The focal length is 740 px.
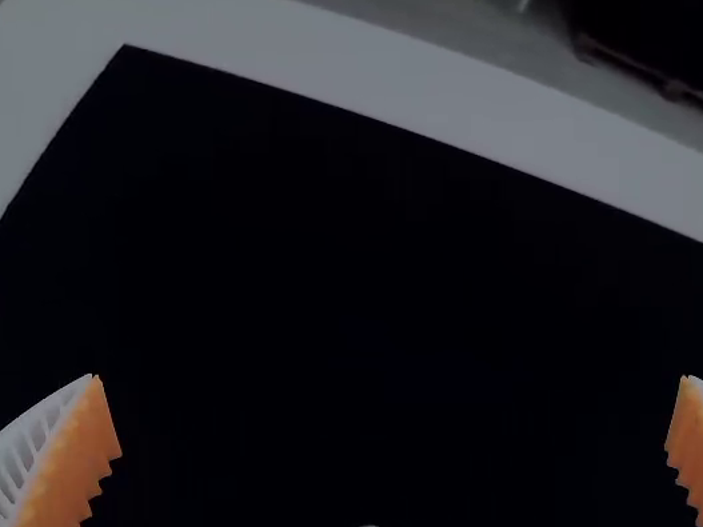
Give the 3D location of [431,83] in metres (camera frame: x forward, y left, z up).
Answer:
(0.938, -0.103, 0.237)

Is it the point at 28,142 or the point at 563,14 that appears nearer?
the point at 28,142

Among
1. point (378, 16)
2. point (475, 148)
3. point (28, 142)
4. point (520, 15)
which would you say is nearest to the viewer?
point (28, 142)

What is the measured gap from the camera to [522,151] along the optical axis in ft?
2.938

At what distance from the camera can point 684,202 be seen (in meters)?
0.962

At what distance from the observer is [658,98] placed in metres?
3.036

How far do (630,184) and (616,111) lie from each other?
2026mm

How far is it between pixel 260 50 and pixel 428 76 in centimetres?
23.1

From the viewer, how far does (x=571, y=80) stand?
281.1 cm

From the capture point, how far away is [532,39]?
2966 millimetres

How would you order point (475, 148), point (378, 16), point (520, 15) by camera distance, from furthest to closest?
point (520, 15), point (378, 16), point (475, 148)

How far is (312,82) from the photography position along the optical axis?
33.70 inches

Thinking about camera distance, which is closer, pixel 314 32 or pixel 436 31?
pixel 314 32

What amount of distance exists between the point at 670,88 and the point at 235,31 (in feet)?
9.270

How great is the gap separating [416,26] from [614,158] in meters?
1.886

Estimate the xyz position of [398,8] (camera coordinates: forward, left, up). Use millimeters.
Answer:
(2753, -173, 1009)

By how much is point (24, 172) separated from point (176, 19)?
0.348m

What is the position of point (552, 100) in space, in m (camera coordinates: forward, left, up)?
(1.025, -0.293, 0.240)

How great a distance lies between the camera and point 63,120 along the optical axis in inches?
26.80

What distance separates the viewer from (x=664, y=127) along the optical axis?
9.328ft

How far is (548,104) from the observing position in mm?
1013

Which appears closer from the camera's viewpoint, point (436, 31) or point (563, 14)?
point (436, 31)

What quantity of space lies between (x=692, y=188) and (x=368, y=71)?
51.4 centimetres
